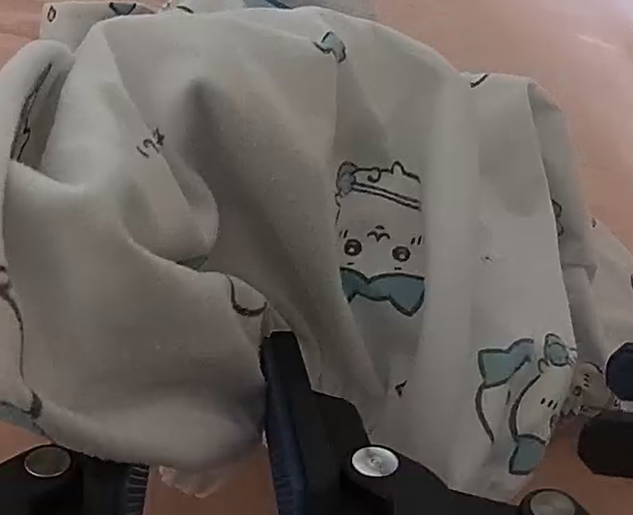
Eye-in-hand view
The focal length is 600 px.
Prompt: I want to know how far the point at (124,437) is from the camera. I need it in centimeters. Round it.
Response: 9 cm.

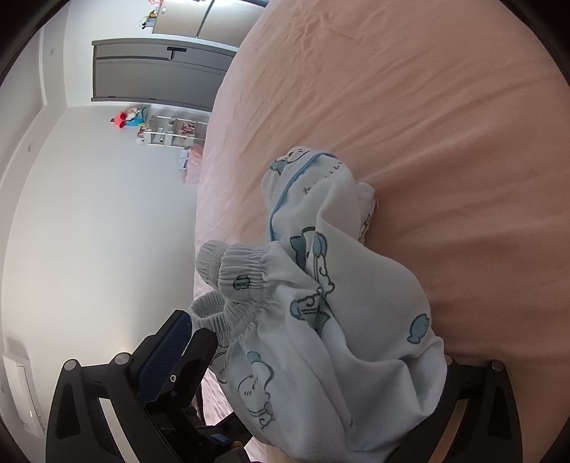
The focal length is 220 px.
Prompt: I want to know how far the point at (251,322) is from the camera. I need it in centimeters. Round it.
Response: 10 cm.

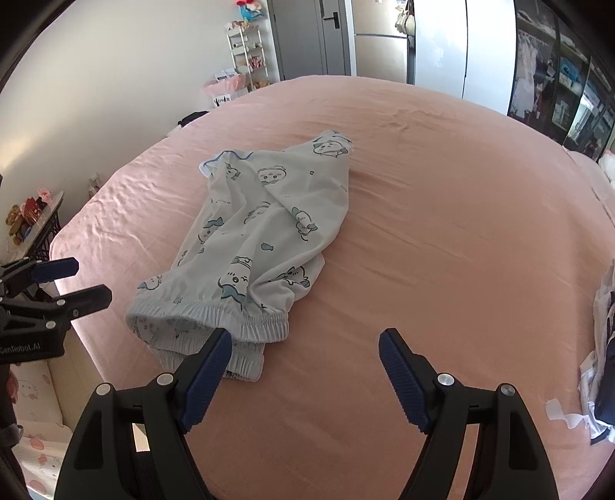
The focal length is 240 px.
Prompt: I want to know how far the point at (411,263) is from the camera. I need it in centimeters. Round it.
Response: 24 cm.

